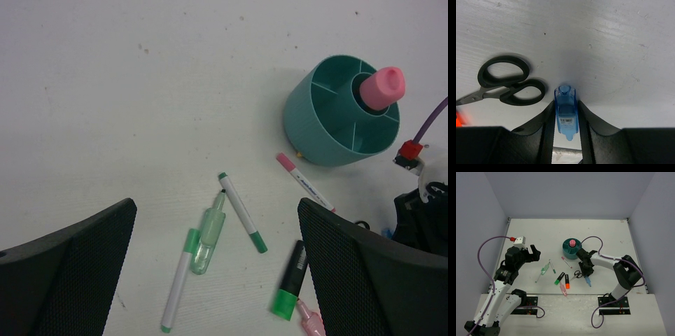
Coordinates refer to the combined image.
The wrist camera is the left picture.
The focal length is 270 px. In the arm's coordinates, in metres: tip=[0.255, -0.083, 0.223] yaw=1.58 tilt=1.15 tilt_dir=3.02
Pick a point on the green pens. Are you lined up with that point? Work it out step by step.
Green pens: pixel (241, 212)
Where the gripper would land if it went straight down: (172, 236)
Offset right in the image ≈ 0.090 m
Offset up in the image ≈ 0.033 m
Image right, in the arm's axes = (cos(yaw), sin(yaw)) = (cos(1.58), sin(1.58)) = (-0.009, 1.000)
Image up, in the arm's axes = (-sin(yaw), cos(yaw)) = (-1.000, -0.009)
Move = offset right × image right + offset up × image up = 0.090 × (-0.009, 1.000) + 0.033 × (-1.000, -0.009) = (-0.034, 0.090) m
Goal = tip + move = (0.255, -0.083) + (-0.034, 0.090) = (0.221, 0.007) m
Distance to move = √((-0.034)² + 0.090²) = 0.096 m
Lined up (within 0.02 m)? 0.096 ≥ 0.02, so no
